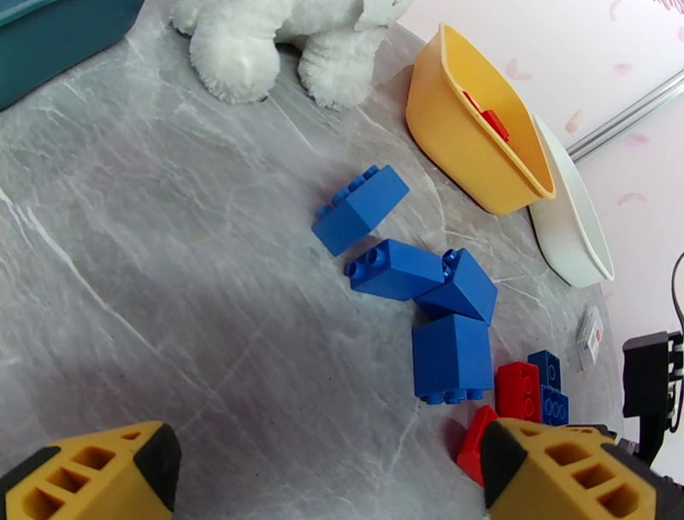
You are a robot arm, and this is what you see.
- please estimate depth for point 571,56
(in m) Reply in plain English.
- The camera is separated from point 571,56 by 0.438 metres.
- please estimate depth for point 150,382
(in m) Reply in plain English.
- The camera is separated from point 150,382 by 0.113 metres.
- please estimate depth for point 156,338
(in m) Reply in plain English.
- The camera is separated from point 156,338 by 0.121 metres.
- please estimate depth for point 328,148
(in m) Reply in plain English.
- The camera is separated from point 328,148 by 0.216 metres.
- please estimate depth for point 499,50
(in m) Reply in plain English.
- The camera is separated from point 499,50 by 0.459 metres.
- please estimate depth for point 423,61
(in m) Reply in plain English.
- The camera is separated from point 423,61 by 0.305 metres.
